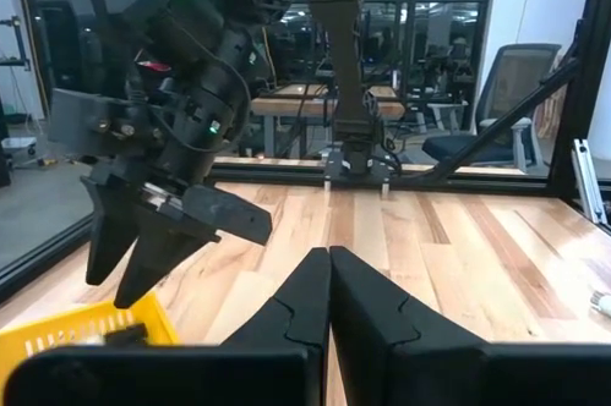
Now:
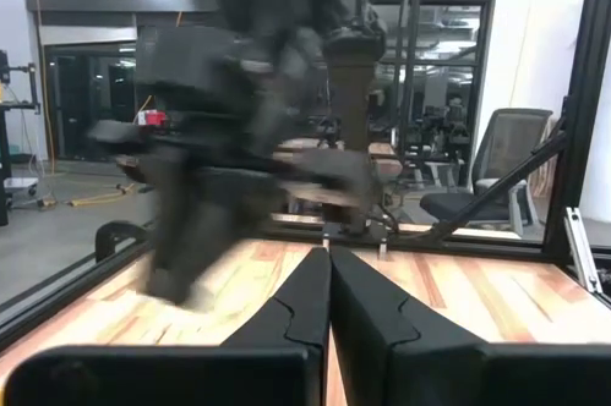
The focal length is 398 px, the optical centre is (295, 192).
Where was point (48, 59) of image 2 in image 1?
[32, 11]
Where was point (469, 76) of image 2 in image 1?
[474, 13]
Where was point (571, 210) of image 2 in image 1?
[579, 142]
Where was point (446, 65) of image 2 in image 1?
[450, 1]
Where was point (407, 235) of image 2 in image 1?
[409, 174]
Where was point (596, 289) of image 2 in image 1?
[601, 220]
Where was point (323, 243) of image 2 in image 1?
[325, 186]
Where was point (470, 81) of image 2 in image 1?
[475, 19]
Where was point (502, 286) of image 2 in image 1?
[506, 221]
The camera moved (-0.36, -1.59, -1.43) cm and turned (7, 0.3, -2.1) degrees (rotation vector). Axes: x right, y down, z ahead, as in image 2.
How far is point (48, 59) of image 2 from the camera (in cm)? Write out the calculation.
Match in image 1: (32, 11)
Lens distortion: small
Corrected for the turn = (32, 11) rotated by (-7, -0.3, 2.1) degrees = (47, 57)
Parallax in y = 57 − 59 = -2 px, too small to triangulate
Depth ≈ 483.1 cm
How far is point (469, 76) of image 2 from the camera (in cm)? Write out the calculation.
Match in image 1: (474, 13)
Lens distortion: small
Corrected for the turn = (474, 13) rotated by (-7, -0.3, 2.1) degrees = (469, 75)
Parallax in y = 75 − 76 = -1 px, too small to triangulate
Depth ≈ 398.6 cm
